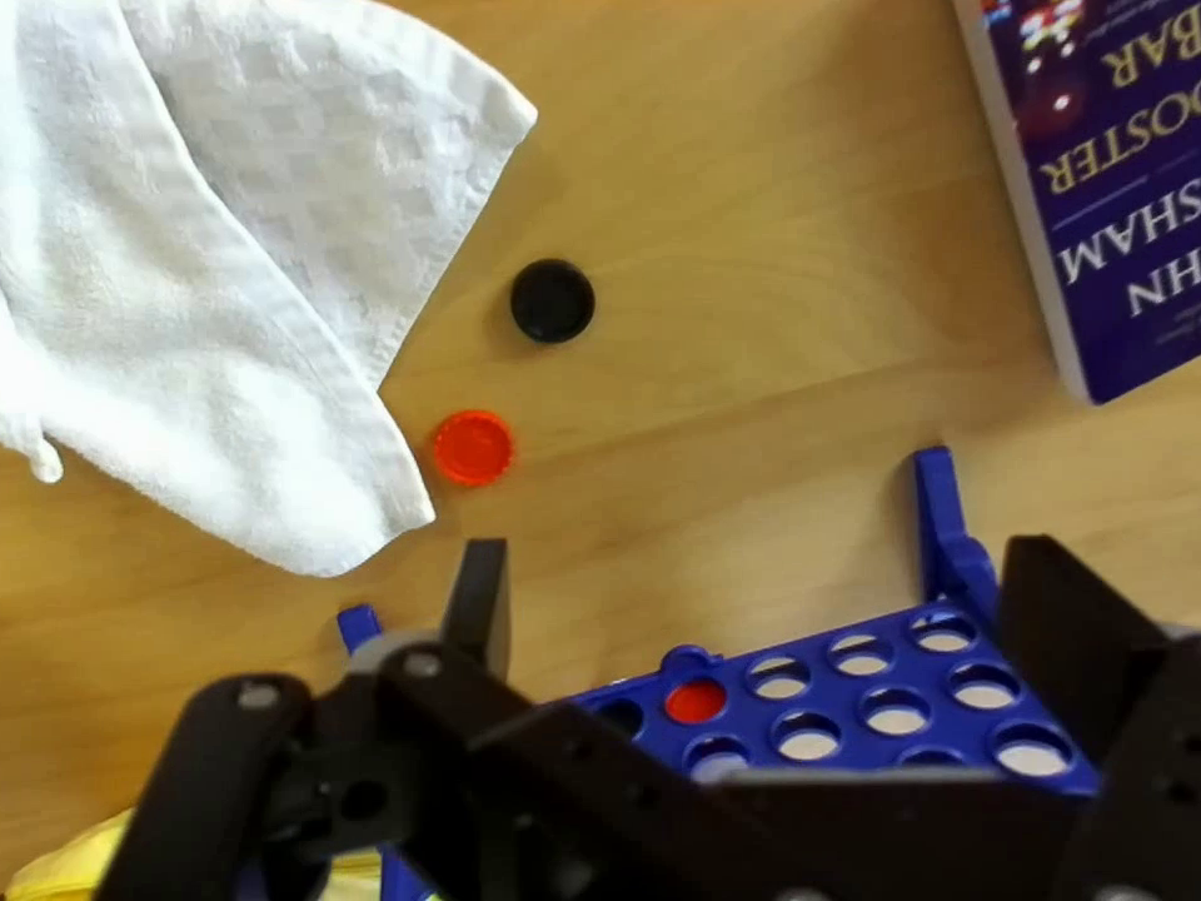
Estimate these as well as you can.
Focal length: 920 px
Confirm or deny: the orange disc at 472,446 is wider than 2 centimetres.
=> Yes
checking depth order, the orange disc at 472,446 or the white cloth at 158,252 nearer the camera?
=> The white cloth is the nearer one.
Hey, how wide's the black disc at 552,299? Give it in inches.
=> The black disc at 552,299: about 1.3 inches.
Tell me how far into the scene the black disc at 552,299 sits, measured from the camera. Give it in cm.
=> I'd say 34.2 centimetres.
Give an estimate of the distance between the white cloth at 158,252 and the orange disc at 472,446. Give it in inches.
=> 5.2 inches
